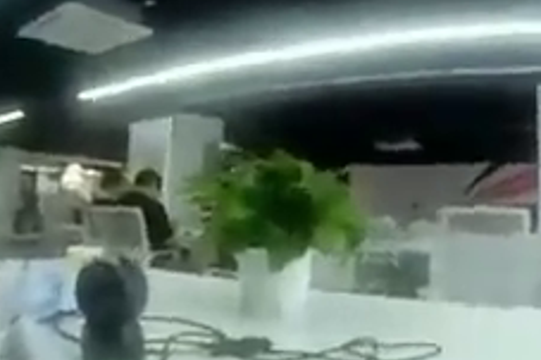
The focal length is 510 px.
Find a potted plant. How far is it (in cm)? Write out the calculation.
Position in the image: (270, 208)
Endpoints: (221, 256), (348, 190)
Apparent size = √((348 - 221)² + (256 - 190)²) = 143 px
Physical size ≈ 26.6 cm
Depth = focal length · physical size / apparent size = 510 · 26.6 / 143 = 94.9 cm
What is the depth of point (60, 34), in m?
3.669
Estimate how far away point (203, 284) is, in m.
1.300
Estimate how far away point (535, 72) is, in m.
4.596
